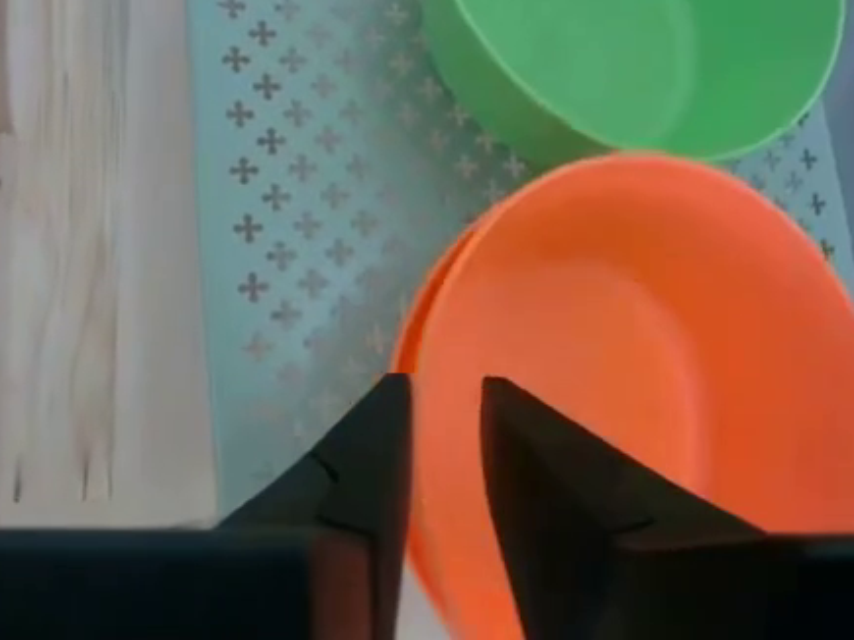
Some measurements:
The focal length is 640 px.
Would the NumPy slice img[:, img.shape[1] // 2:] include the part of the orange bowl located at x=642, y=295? Yes.
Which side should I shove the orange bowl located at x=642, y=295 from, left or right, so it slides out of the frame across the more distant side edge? Right.
